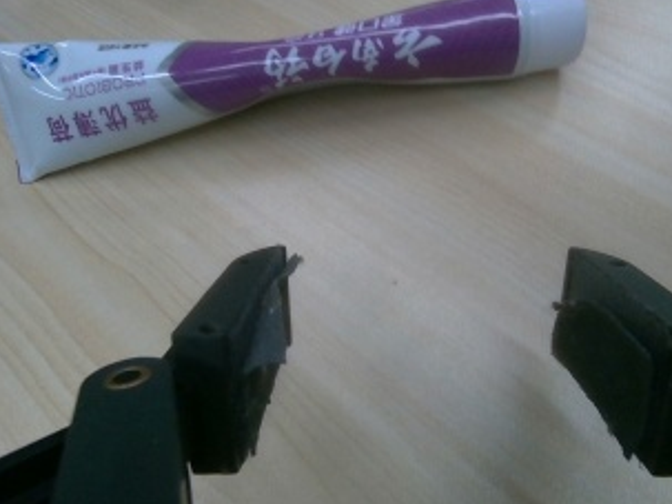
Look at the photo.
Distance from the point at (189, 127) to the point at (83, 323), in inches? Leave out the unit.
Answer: 2.7
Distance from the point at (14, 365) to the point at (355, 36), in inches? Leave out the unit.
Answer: 5.4
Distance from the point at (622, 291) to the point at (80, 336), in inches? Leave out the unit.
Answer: 5.5
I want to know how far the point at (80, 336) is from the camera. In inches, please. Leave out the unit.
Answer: 5.7
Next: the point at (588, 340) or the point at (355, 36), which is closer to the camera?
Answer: point at (588, 340)
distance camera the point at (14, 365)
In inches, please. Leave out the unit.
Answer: 5.7
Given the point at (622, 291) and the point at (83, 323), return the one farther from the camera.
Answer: point at (83, 323)
